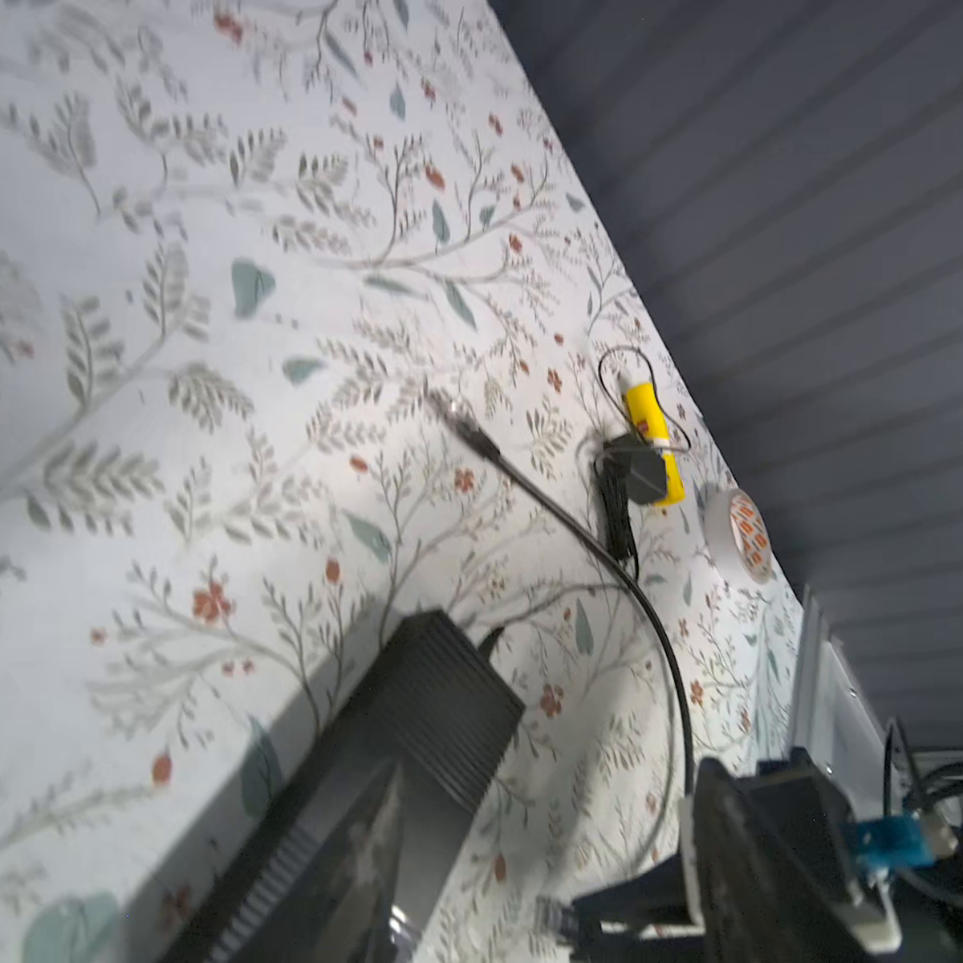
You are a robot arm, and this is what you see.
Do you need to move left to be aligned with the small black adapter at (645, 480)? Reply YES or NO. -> NO
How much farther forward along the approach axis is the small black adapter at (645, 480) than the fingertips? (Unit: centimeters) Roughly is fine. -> 30 cm
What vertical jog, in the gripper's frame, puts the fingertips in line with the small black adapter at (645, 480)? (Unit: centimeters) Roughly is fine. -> 10 cm down
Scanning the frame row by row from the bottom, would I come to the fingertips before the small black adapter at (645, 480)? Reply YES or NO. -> YES
